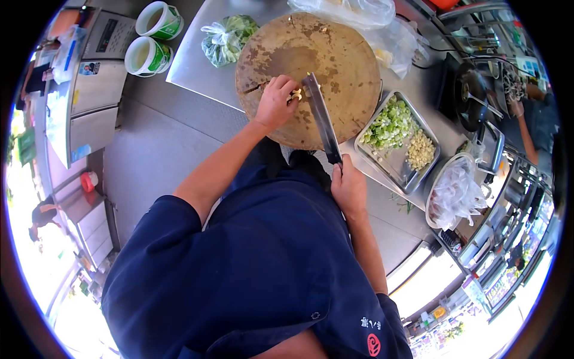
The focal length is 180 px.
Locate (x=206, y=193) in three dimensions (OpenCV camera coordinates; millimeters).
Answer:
(-152, 37, 329)

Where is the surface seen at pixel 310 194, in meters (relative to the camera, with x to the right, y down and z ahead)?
(0.049, 0.040, 0.364)

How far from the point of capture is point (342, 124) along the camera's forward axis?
49.8 cm

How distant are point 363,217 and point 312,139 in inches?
10.18

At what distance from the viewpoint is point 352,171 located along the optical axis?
0.38 meters

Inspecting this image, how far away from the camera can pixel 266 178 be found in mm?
442

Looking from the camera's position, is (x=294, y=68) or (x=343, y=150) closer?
(x=294, y=68)

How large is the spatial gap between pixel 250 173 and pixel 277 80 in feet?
0.81

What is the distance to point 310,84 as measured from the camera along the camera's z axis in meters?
0.38

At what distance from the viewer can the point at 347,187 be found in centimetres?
37.5

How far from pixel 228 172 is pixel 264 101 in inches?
7.64

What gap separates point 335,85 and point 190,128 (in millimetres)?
1288

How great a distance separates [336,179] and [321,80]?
0.909 ft

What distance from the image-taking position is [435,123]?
1.852 ft

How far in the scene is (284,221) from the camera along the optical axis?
27.2 cm

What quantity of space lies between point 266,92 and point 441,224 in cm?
82.5

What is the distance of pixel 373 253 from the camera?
0.36m

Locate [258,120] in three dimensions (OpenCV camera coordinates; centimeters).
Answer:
(-6.7, -12.9, 42.9)

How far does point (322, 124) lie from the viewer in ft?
1.38
